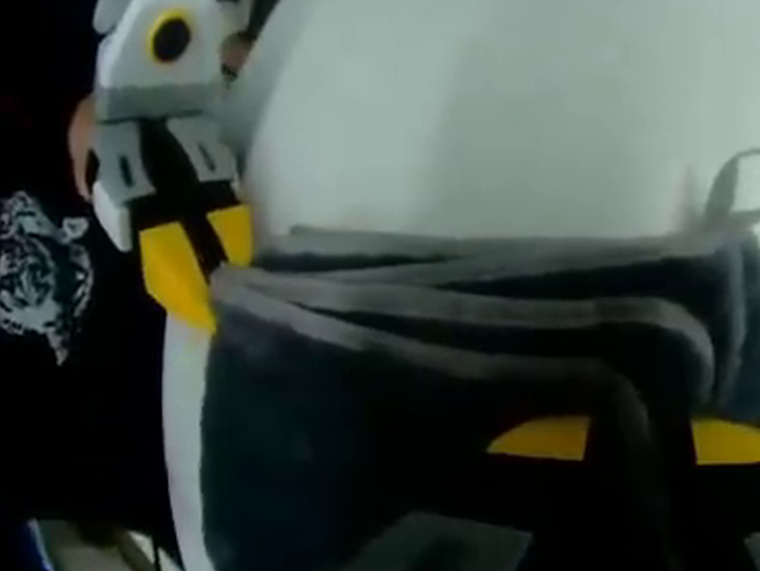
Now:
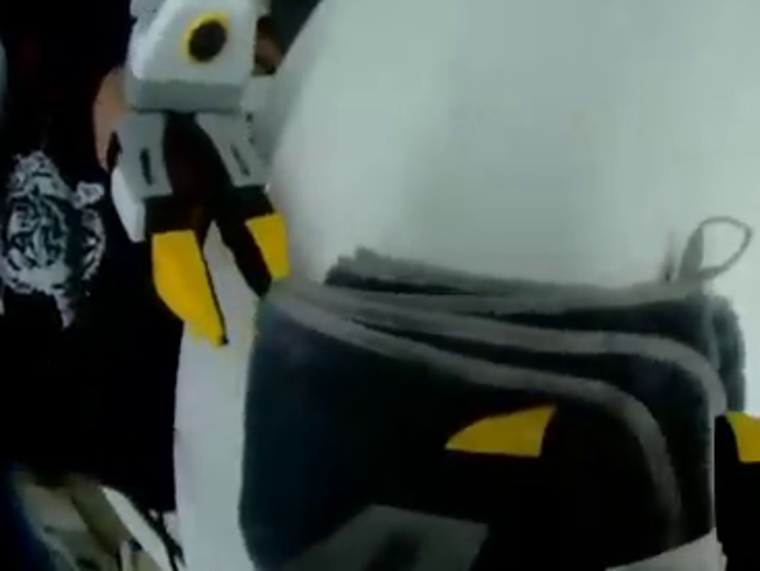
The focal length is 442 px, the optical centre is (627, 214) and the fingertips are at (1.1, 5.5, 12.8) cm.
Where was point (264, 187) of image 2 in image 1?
[232, 181]
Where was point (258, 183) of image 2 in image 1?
[224, 178]
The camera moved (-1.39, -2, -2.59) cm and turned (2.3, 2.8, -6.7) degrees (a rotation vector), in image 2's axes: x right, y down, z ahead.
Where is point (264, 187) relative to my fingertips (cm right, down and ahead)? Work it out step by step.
In image 1: (232, 181)
Lens distortion: too large to triangulate
Depth by eye ≈ 15.3 cm
Right of the camera ≈ -16.9 cm
Down from the camera ≈ -1.3 cm
Offset = (right, down, depth) − fingertips = (-16.9, -1.3, 15.3) − (1.1, 5.5, 12.8) = (-18.0, -6.8, 2.5) cm
Is that point where the fingertips would close? no
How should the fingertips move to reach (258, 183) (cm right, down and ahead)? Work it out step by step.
In image 1: (224, 178)
Lens distortion: too large to triangulate
Depth by eye ≈ 15.1 cm
Right of the camera ≈ -17.2 cm
Down from the camera ≈ -1.5 cm
Offset = (right, down, depth) − fingertips = (-17.2, -1.5, 15.1) − (1.1, 5.5, 12.8) = (-18.3, -7.0, 2.3) cm
Is that point where the fingertips would close? no
